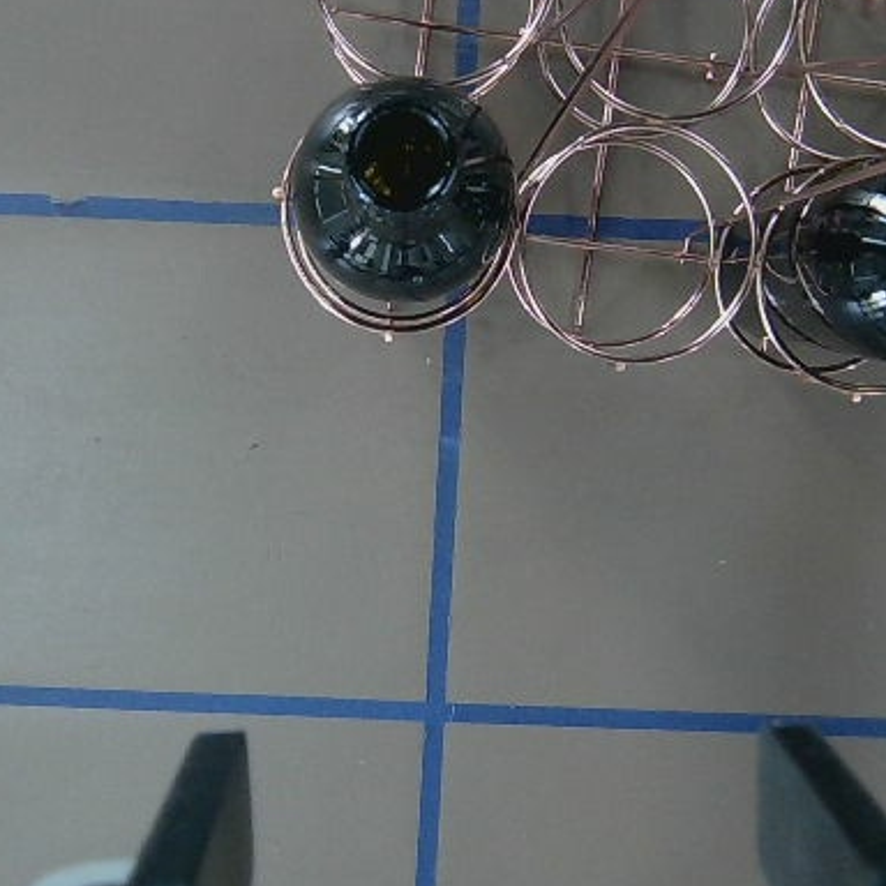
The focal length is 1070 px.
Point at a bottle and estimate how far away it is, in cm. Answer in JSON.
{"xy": [402, 197], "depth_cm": 24.2}
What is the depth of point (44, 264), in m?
0.496
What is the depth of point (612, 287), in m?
0.497
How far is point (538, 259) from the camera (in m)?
0.496
